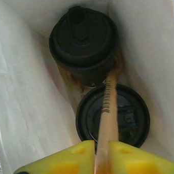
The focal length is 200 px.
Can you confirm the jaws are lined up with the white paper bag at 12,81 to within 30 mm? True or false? false
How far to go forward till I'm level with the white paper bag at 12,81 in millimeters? 77 mm
